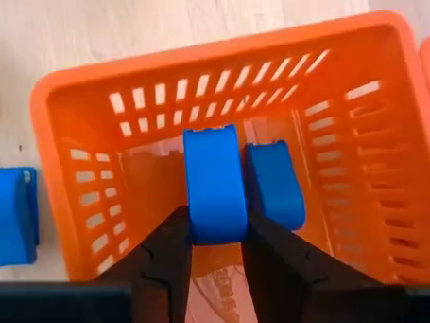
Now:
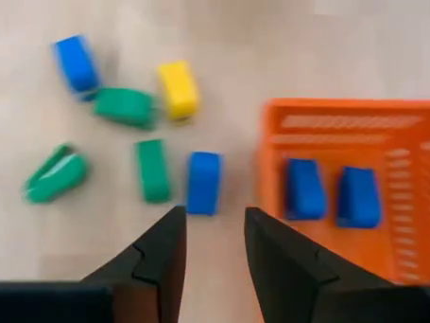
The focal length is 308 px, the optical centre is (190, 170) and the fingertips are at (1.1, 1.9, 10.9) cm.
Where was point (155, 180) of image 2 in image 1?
out of view
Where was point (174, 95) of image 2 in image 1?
out of view
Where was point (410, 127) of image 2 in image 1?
[327, 66]
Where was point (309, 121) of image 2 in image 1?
[158, 93]
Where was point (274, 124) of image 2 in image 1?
[70, 116]
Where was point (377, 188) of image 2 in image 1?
[293, 166]
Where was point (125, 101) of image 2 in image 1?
out of view
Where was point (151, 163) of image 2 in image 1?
out of view
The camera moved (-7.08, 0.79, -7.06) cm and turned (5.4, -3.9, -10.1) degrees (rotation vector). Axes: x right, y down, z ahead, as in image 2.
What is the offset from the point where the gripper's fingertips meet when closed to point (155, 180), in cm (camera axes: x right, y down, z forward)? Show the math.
Same point in image 1: out of view, so can't triangulate
Depth ≈ 17.6 cm
Right of the camera = (x - centre x) * depth / focal length = (155 - 190) * 17.6 / 308 = -2.0 cm
Down from the camera = (y - centre y) * depth / focal length = (180 - 170) * 17.6 / 308 = 0.6 cm
Offset = (right, down, depth) - fingertips = (-2.0, 0.6, 17.6) - (1.1, 1.9, 10.9) = (-3.1, -1.3, 6.7) cm
Is that point where the fingertips would close? no
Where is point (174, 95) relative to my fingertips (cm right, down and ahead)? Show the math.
Same point in image 1: out of view, so can't triangulate
Depth ≈ 18.3 cm
Right of the camera = (x - centre x) * depth / focal length = (174 - 190) * 18.3 / 308 = -1.0 cm
Down from the camera = (y - centre y) * depth / focal length = (95 - 170) * 18.3 / 308 = -4.5 cm
Offset = (right, down, depth) - fingertips = (-1.0, -4.5, 18.3) - (1.1, 1.9, 10.9) = (-2.1, -6.4, 7.4) cm
Is that point where the fingertips would close? no
